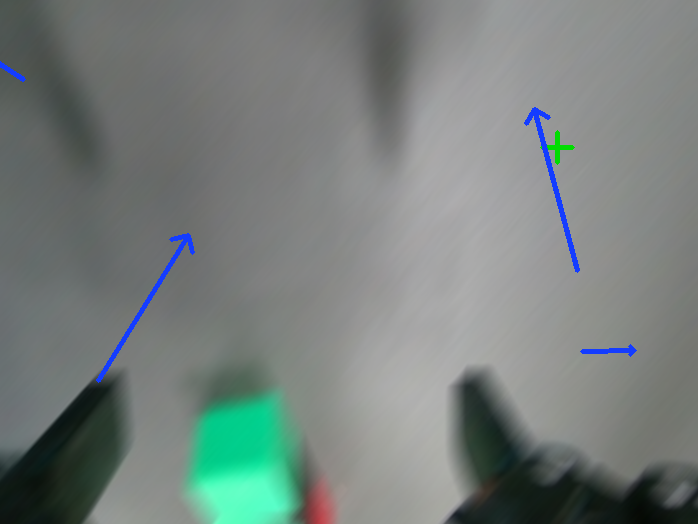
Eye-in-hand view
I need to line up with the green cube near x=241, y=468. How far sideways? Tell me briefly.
Just about 22 millimeters left.

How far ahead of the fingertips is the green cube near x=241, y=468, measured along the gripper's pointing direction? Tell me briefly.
42 millimeters.

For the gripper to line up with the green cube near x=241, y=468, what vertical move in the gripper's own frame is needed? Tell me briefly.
Around 42 millimeters down, I think.

